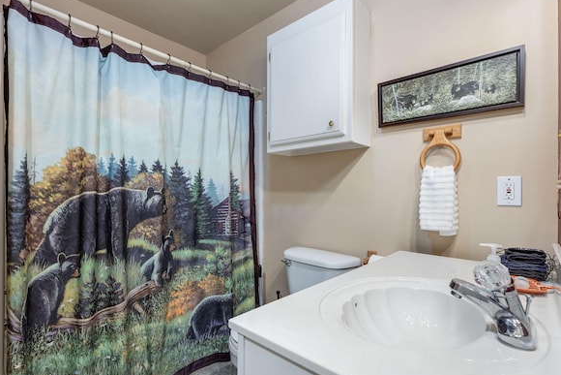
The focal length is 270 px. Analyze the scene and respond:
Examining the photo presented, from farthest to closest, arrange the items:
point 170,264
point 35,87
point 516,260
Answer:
point 170,264 > point 35,87 > point 516,260

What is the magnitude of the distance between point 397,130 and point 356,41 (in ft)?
1.60

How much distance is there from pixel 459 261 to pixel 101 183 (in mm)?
1648

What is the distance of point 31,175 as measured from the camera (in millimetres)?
1117

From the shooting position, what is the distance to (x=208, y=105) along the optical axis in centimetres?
175

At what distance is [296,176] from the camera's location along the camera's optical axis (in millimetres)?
1858

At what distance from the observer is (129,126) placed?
140 cm

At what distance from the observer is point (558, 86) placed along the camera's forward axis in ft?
3.44

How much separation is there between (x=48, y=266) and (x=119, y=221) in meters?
0.32

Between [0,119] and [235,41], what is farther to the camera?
[235,41]

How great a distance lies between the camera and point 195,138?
169 centimetres

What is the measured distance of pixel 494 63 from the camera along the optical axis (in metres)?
1.16

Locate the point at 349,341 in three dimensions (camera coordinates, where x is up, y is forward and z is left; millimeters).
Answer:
(-314, 557, -140)

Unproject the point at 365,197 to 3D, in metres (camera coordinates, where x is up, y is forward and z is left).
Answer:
(-0.05, 1.53, -0.47)

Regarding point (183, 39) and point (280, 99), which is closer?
point (280, 99)

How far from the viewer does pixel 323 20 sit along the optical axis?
143 cm

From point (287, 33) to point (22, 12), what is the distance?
1190 mm

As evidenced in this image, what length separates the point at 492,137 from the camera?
1174 mm

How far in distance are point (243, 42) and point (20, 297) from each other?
2.12 meters

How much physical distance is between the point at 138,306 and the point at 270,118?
4.16 feet

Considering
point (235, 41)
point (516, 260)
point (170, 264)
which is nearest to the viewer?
point (516, 260)

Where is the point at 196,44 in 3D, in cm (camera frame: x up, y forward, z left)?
(124, 239, 73)

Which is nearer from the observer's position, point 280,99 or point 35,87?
point 35,87
